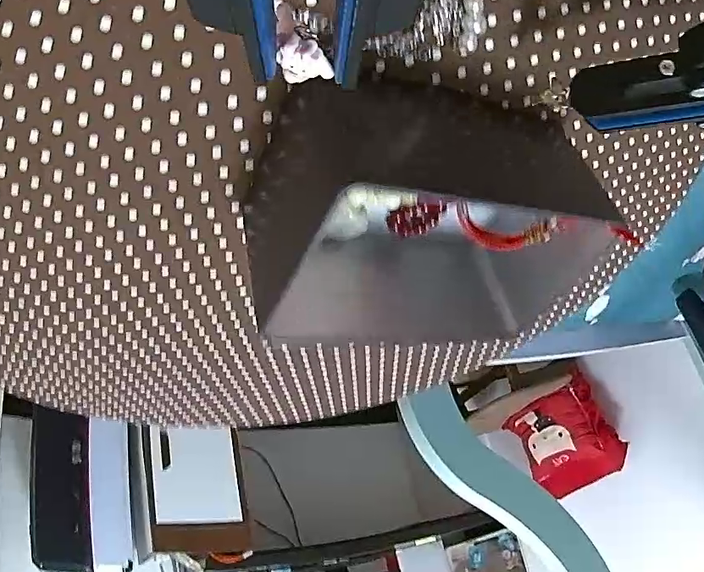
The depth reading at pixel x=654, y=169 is 30 cm.
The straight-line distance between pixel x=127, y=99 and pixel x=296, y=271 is 9 cm.
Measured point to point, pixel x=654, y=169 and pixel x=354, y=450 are 232 cm apart.
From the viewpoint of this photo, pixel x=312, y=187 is 17 cm away.
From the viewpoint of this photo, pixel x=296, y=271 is 17 cm away.
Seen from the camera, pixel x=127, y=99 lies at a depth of 17 cm.
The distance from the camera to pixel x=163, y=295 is 28 cm.
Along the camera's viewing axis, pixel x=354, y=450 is 244 cm out.
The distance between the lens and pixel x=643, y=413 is 160 cm.
